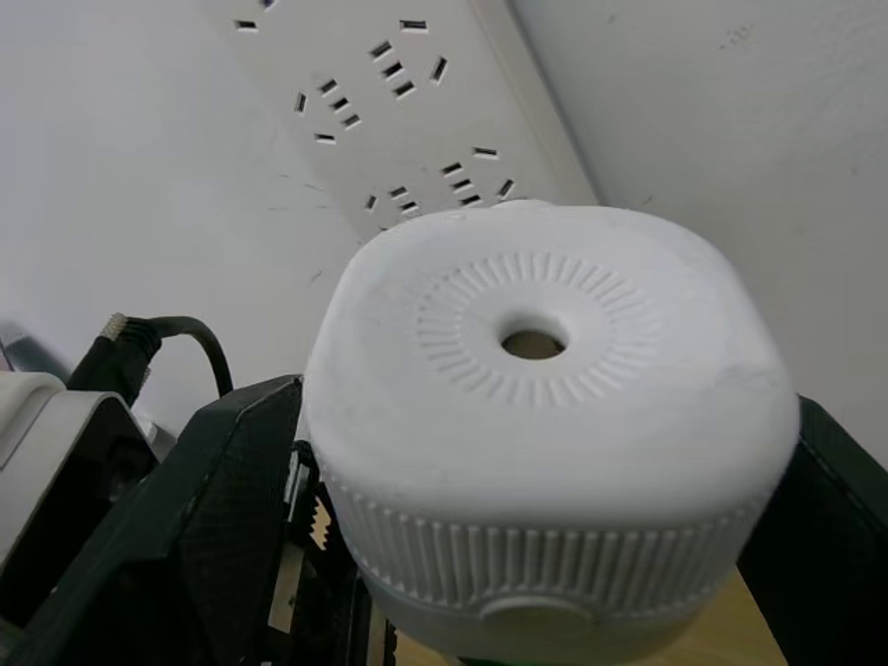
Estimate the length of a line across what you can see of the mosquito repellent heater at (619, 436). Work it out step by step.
Actual span ≈ 5.9 cm
Edges: (304, 418), (795, 447)
Span in the image = √((795 − 304)² + (447 − 418)²) = 492 px
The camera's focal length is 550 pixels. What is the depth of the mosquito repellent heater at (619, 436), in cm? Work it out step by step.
Distance = focal length × actual span / span in the image = 550 × 5.9 / 492 = 6.6 cm
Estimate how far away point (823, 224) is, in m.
0.169
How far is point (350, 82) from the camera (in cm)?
16.7
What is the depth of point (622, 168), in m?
0.180
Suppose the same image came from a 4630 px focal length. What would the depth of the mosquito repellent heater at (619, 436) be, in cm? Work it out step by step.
Distance = focal length × actual span / span in the image = 4630 × 5.9 / 492 = 55.5 cm
